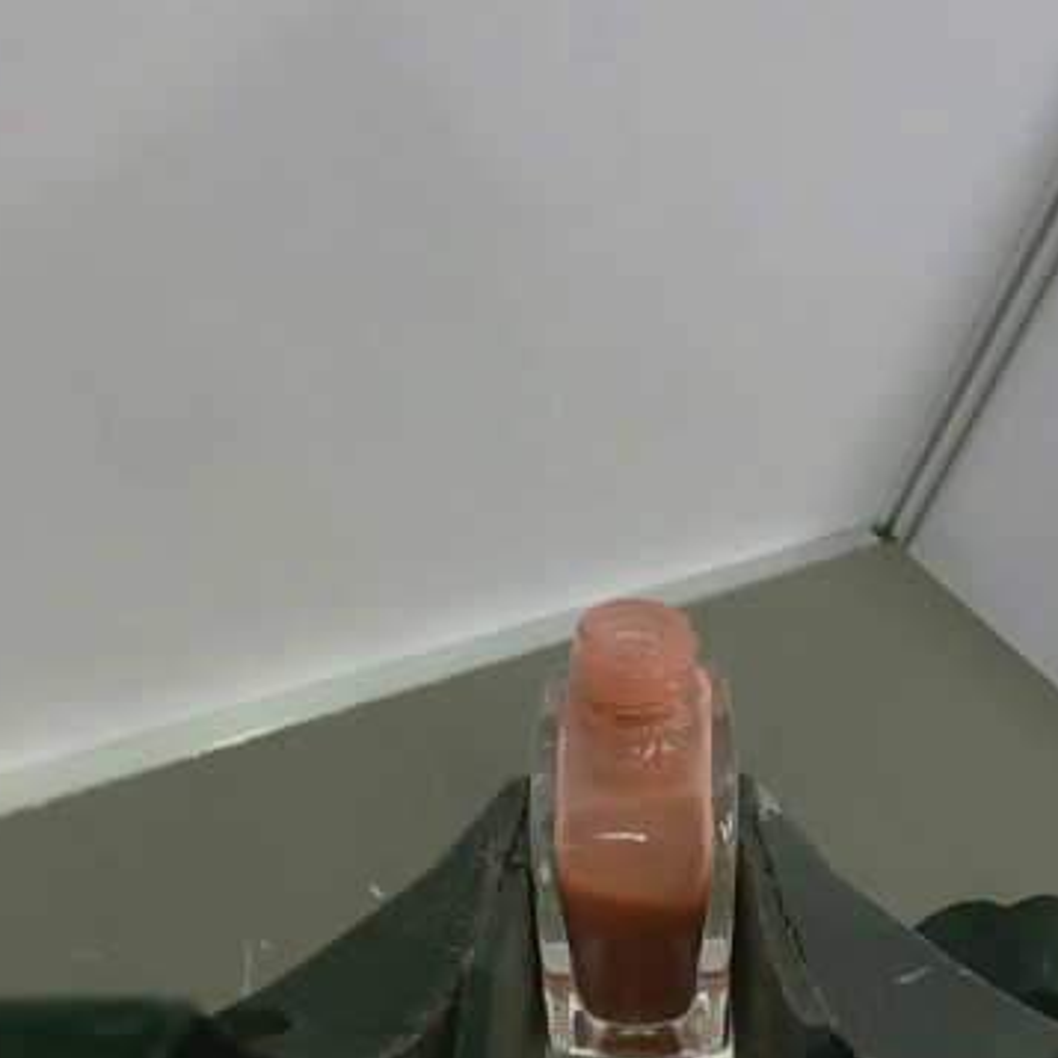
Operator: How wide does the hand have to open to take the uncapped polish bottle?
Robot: 0.020 meters
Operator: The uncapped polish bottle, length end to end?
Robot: 0.050 meters
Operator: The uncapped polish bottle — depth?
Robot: 0.110 meters
